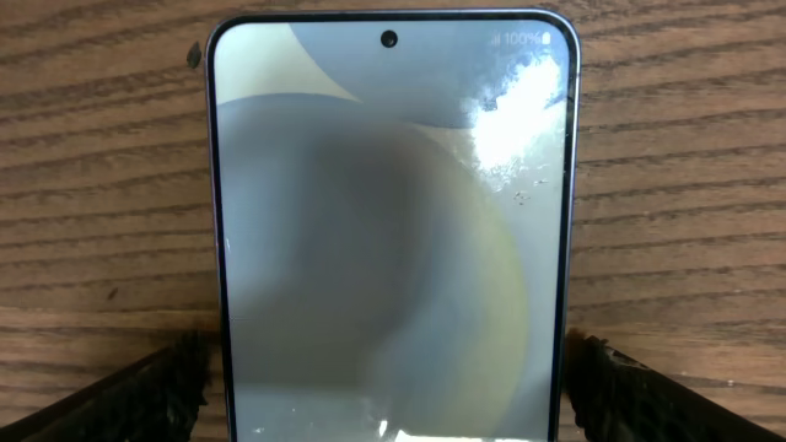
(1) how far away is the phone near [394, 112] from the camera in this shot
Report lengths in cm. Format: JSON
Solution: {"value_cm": 8.4}
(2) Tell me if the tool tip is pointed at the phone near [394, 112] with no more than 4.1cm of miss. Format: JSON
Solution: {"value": false}
